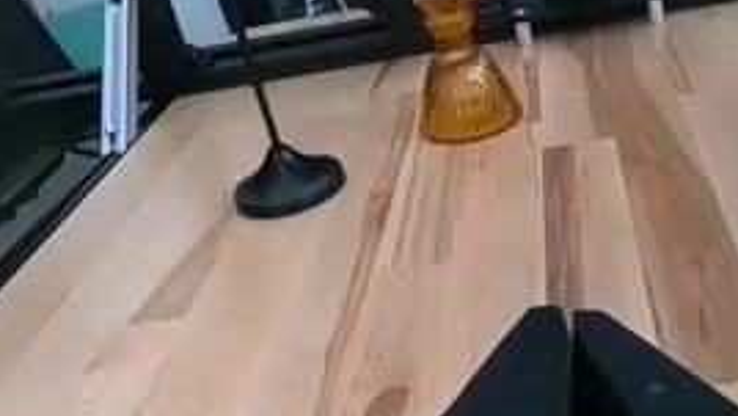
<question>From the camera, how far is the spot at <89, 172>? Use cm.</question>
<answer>71.2</answer>
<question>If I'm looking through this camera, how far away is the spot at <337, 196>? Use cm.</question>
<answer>55.5</answer>
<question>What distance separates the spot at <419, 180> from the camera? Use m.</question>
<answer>0.549</answer>
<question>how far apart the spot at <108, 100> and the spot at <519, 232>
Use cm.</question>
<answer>42.2</answer>
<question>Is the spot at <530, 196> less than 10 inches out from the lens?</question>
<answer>no</answer>
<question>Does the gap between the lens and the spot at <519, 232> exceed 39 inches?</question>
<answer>no</answer>
